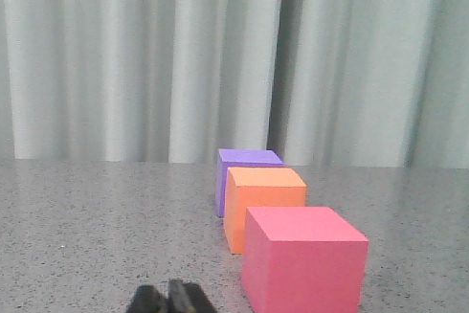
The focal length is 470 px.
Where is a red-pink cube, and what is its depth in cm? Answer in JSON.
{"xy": [304, 254], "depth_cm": 28.4}
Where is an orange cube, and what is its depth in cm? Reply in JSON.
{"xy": [252, 186], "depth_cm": 38.5}
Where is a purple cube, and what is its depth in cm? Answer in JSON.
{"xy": [247, 158], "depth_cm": 48.6}
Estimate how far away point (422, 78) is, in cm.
68.5
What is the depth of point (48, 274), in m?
0.36
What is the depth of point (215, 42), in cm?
69.4
